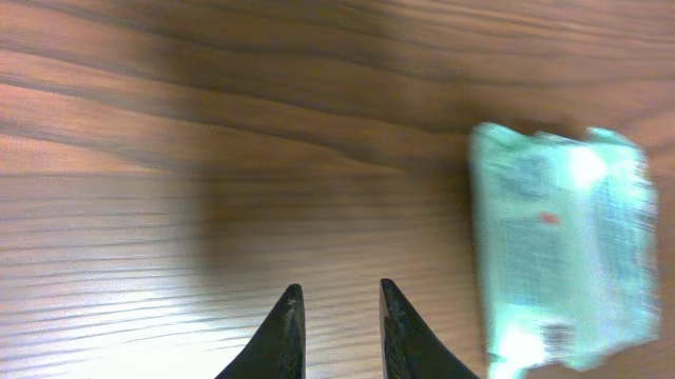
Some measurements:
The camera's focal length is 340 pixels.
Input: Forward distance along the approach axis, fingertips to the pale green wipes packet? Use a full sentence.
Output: Measured along the approach axis, the fingertips are short of the pale green wipes packet by 0.070 metres.
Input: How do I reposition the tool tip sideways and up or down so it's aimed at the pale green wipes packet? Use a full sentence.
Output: Aiming the tool tip at the pale green wipes packet without moving forward requires 0.106 metres to the right and 0.004 metres up.
